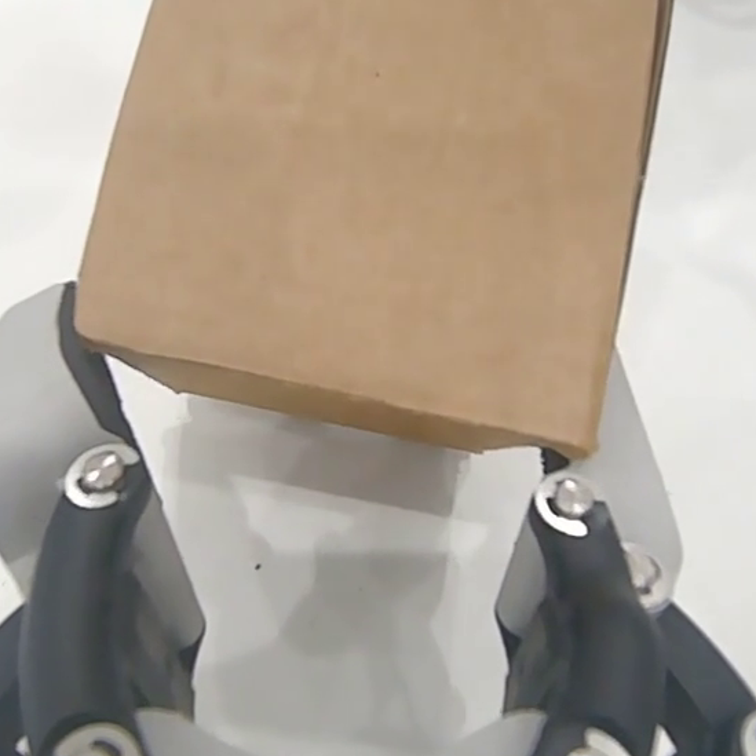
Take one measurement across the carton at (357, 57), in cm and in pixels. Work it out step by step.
Physical size ≈ 7.9 cm
Endpoints: (148, 15), (652, 117)
Apparent size = √((652 − 148)² + (117 − 15)²) = 514 px
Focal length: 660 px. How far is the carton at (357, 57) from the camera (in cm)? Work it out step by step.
Distance = focal length × physical size ÷ apparent size = 660 × 7.9 ÷ 514 = 10.1 cm
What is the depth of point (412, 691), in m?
0.147
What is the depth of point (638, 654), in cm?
7.0
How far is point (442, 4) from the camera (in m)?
0.101
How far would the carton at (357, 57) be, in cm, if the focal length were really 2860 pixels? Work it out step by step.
Distance = focal length × physical size ÷ apparent size = 2860 × 7.9 ÷ 514 = 44.0 cm
